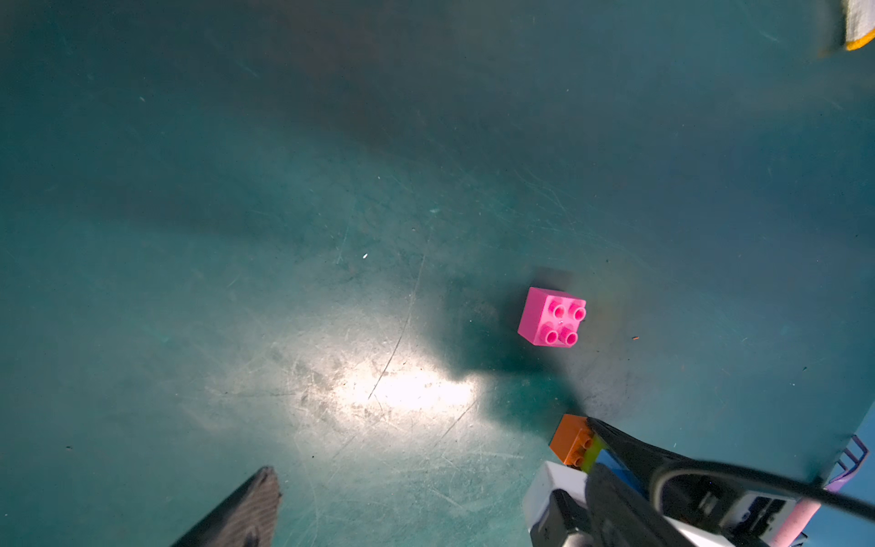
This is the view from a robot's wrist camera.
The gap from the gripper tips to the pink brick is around 0.127 metres.
